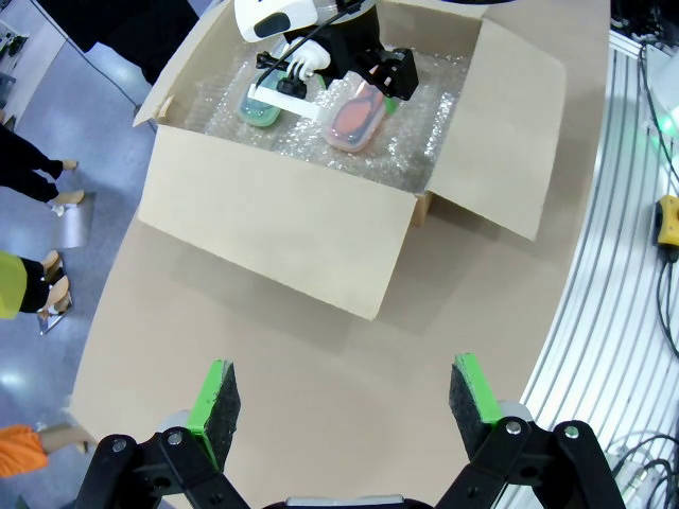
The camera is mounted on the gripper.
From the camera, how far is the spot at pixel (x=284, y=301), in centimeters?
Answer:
45.9 centimeters.
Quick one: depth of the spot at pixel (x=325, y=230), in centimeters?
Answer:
37.7 centimeters.
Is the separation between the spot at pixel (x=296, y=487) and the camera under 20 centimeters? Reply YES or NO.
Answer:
NO.
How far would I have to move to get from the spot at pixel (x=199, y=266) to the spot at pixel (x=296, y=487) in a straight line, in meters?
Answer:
0.311 meters.
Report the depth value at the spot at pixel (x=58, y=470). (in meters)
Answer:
1.483 meters.
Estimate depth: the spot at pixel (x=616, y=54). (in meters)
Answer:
0.573 meters.
